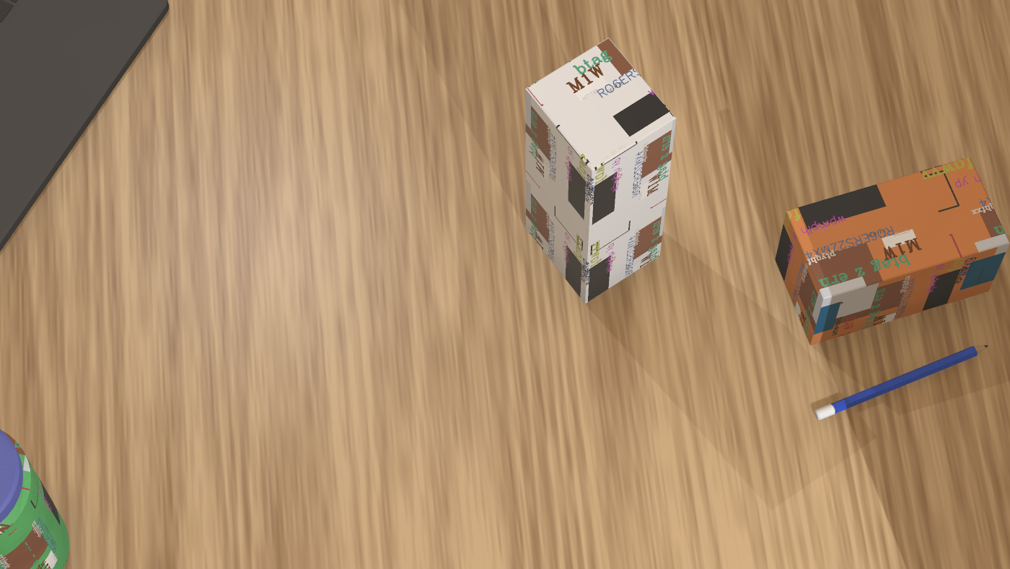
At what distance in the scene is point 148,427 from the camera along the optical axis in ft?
4.953

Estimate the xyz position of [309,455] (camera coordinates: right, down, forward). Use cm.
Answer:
(-13.2, 11.5, 150.0)

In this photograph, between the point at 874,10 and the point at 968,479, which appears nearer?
the point at 968,479

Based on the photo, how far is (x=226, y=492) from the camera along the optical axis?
1.489 m

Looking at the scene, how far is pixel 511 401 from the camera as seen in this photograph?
59.64 inches

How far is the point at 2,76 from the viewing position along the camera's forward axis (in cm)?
161.3

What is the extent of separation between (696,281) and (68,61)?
1.583 feet

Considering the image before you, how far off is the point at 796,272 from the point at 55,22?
1.875 ft

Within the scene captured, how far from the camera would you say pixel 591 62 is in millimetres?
1399

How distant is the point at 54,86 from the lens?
1610mm

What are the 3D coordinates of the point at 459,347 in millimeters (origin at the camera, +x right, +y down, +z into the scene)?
(-31, 43, 1532)

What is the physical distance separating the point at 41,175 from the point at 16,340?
123 mm

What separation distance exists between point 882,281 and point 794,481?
0.477 ft

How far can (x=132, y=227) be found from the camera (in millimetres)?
1574

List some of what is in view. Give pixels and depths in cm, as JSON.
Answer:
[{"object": "box", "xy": [890, 250], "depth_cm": 147.4}]

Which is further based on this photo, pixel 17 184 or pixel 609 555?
pixel 17 184

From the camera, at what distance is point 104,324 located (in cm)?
154.3

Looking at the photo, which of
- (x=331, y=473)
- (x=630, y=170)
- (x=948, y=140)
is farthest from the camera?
(x=948, y=140)
